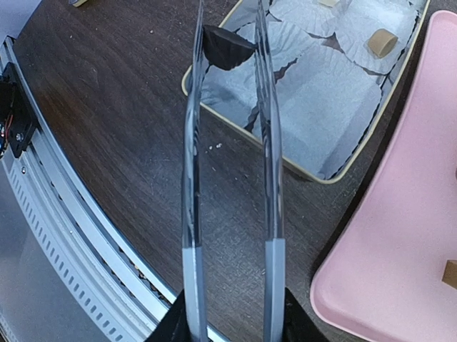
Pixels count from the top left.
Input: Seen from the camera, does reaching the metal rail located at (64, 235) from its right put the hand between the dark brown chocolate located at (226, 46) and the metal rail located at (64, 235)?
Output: yes
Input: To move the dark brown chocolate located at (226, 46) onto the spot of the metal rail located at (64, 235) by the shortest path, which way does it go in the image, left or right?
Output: left
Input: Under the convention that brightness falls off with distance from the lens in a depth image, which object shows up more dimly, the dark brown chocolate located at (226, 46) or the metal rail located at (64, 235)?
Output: the metal rail
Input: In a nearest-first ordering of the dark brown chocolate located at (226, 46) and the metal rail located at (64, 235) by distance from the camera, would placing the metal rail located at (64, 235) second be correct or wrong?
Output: correct
